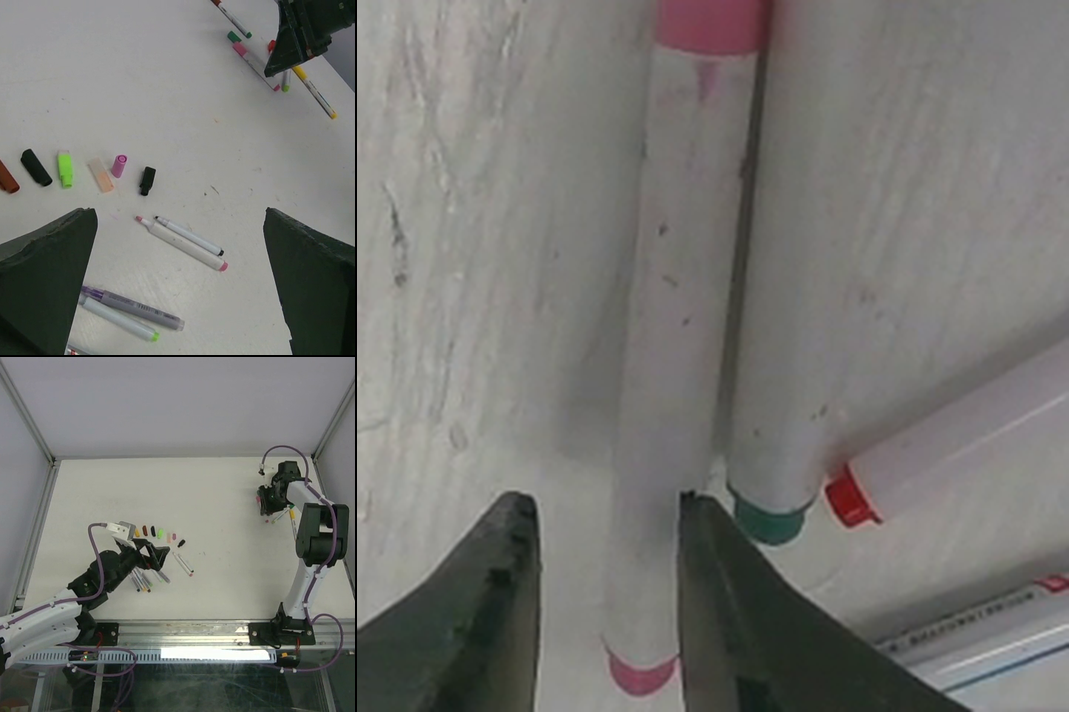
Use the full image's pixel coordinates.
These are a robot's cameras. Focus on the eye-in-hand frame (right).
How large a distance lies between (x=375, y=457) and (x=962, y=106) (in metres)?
0.094

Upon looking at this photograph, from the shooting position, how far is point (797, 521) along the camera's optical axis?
0.155 metres

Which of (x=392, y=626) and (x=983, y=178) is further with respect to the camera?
(x=983, y=178)

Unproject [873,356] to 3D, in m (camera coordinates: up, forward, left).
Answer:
(0.000, 0.155, -0.021)

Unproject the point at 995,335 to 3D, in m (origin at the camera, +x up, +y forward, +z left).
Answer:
(0.003, 0.155, -0.037)

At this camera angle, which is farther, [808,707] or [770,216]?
[770,216]

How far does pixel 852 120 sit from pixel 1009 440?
0.049 metres

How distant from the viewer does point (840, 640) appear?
0.315 ft

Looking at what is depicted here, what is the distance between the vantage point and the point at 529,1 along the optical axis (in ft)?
0.453

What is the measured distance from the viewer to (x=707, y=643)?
0.106 meters

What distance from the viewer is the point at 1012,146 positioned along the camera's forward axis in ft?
0.476

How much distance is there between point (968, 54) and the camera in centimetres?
14.1

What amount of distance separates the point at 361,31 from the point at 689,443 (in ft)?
0.222

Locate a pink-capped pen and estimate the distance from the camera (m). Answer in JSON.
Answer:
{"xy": [675, 260], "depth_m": 0.140}

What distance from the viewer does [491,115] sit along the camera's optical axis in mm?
143

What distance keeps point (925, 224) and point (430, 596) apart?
8.1 centimetres

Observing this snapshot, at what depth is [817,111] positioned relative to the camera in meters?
0.135

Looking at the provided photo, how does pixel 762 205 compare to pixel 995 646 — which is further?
pixel 995 646
